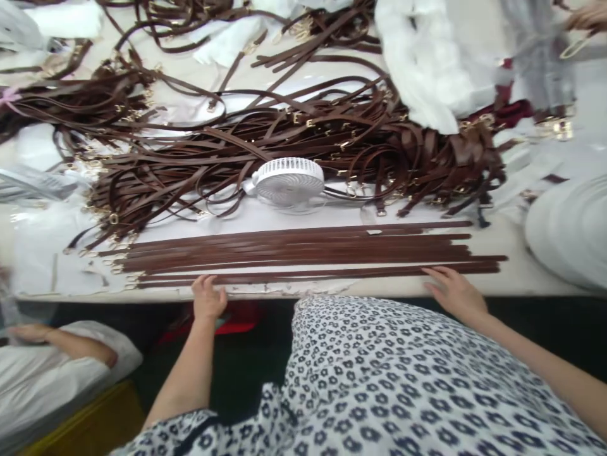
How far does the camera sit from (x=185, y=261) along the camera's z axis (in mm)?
597

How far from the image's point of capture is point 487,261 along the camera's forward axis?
0.61 meters

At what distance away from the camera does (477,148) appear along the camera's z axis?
0.55m

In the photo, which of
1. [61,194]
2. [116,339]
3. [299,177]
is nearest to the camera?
[299,177]

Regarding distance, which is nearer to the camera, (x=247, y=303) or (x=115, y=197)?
(x=115, y=197)

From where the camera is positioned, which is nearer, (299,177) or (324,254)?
(299,177)

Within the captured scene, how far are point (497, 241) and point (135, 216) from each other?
3.585 feet

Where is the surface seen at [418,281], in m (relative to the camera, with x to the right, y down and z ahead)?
(0.298, 0.190, 0.578)

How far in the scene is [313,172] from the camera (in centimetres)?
44.1

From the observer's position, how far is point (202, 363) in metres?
0.35

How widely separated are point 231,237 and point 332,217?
32.5 centimetres

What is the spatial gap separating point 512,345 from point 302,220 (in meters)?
0.51

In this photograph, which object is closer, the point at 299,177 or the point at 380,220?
the point at 299,177

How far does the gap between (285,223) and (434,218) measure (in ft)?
1.36

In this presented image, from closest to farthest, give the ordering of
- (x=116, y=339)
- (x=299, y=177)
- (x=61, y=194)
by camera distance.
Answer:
1. (x=299, y=177)
2. (x=61, y=194)
3. (x=116, y=339)

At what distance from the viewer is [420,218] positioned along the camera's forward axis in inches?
24.22

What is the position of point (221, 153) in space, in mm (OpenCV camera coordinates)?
(-250, -301, 576)

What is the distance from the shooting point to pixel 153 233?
62.8 centimetres

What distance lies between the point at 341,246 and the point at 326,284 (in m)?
0.15

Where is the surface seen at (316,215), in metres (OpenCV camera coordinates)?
(0.036, -0.052, 0.623)

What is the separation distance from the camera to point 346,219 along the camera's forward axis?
623 millimetres

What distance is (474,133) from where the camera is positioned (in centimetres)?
57.4

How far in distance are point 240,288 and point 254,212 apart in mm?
312
